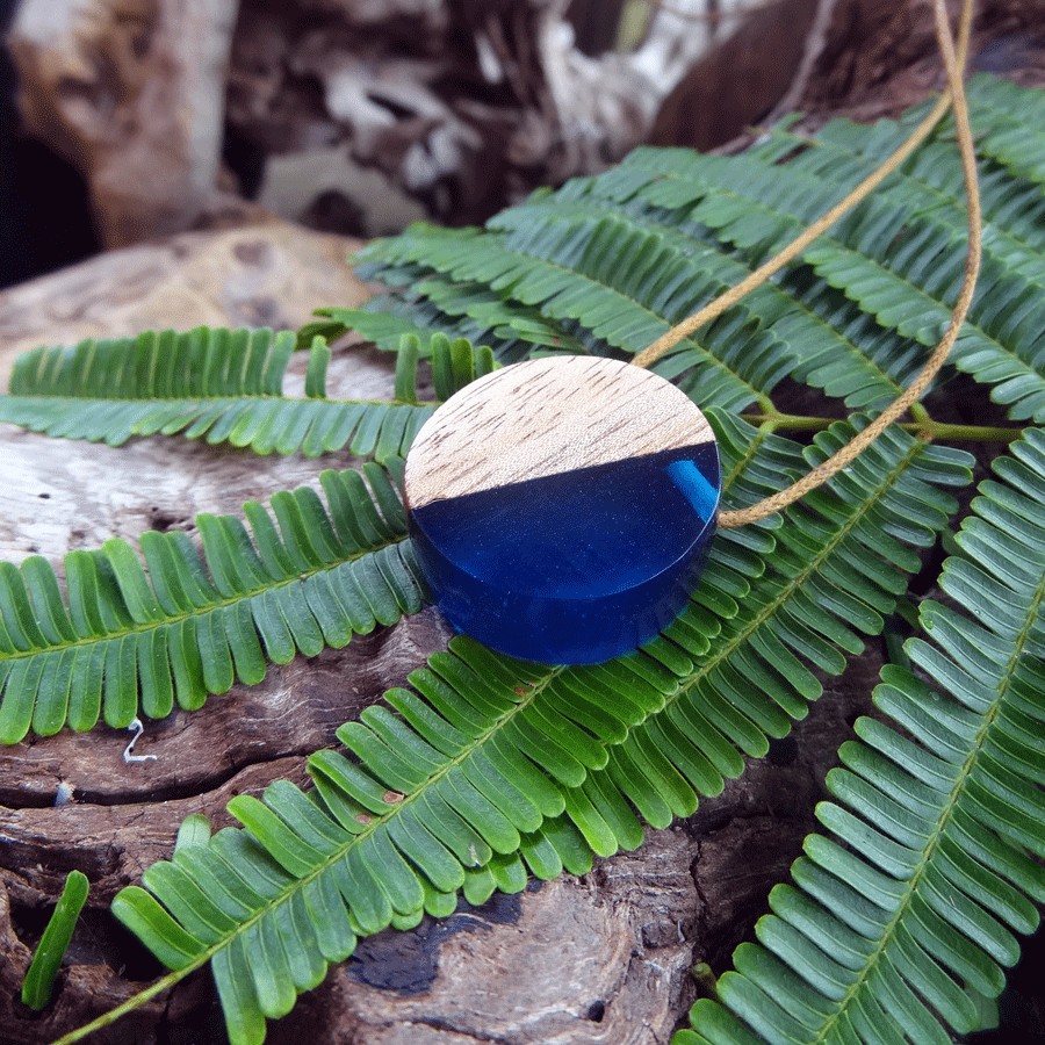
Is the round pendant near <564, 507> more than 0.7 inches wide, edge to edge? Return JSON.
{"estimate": true}
